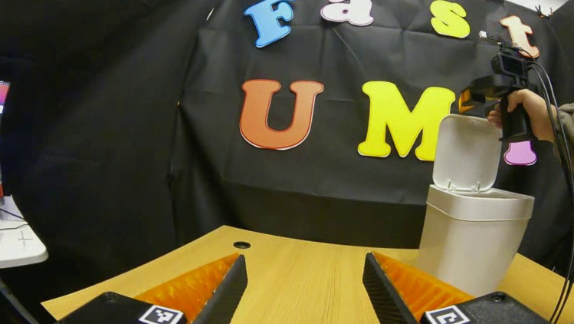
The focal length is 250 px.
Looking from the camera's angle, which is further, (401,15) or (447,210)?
(401,15)

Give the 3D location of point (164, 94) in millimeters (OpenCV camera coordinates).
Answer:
(-450, -274, 780)

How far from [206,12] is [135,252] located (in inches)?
44.55

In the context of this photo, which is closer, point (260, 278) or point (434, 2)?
point (260, 278)

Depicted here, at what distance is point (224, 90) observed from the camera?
85.4 centimetres

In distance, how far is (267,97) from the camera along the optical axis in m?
0.835

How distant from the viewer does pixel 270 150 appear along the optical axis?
819 millimetres

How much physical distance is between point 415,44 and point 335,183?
66.9cm

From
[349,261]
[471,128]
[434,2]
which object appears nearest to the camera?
[471,128]

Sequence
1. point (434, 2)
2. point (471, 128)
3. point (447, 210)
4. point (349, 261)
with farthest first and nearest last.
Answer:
1. point (434, 2)
2. point (349, 261)
3. point (471, 128)
4. point (447, 210)

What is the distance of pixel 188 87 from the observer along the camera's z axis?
851 mm

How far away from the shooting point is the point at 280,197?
797 millimetres

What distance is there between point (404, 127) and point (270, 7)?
31.04 inches

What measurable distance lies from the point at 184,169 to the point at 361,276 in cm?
70.8

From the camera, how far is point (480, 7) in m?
0.640

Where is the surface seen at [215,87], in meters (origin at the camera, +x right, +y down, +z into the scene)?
(-0.272, -0.315, 0.854)

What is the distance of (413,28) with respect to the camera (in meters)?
0.730

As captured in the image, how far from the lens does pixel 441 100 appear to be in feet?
2.314

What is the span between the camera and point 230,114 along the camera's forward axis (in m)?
0.850

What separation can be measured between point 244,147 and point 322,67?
0.419 metres

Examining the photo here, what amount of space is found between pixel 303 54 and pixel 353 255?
0.782 m

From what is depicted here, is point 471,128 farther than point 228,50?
No

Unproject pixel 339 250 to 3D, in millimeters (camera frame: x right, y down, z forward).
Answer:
(148, 292, 654)
